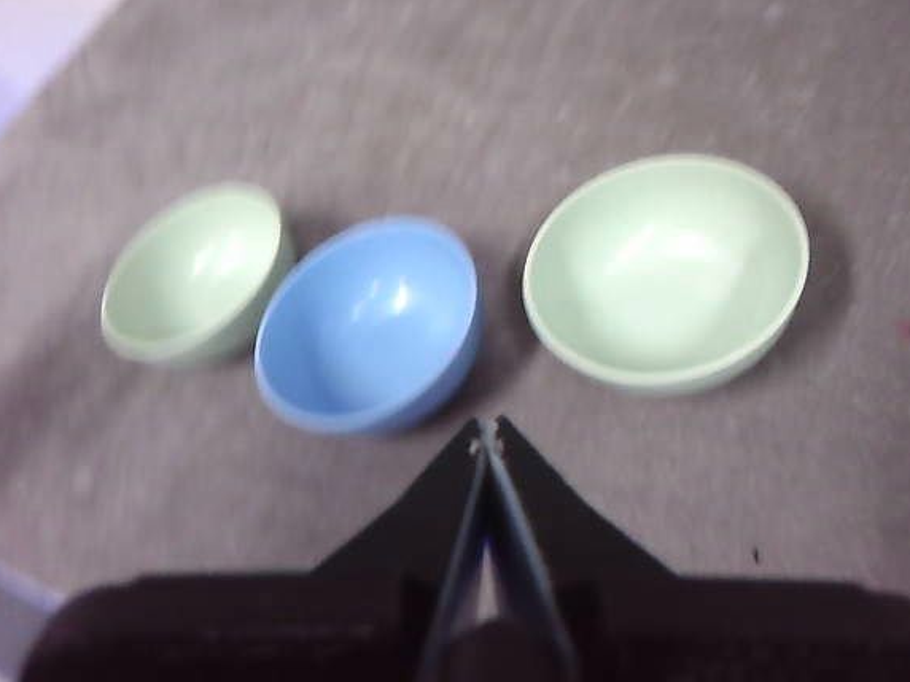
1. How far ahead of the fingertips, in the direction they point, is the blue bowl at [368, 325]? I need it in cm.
30.8 centimeters or so.
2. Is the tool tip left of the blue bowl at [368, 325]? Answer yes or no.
no
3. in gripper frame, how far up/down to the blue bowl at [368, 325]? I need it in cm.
It's 11.1 centimeters down.
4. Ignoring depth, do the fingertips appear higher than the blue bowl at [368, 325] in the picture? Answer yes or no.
No.
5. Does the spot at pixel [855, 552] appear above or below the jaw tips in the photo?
The spot at pixel [855, 552] appears below the jaw tips in the photo.
